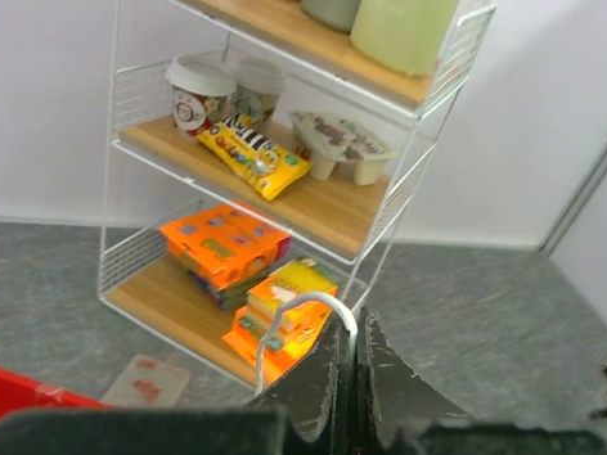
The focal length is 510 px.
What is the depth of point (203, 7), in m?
0.426
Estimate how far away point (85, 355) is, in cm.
59.8
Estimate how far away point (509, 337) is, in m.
0.885
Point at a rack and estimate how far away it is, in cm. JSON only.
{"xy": [337, 221], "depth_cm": 52.7}
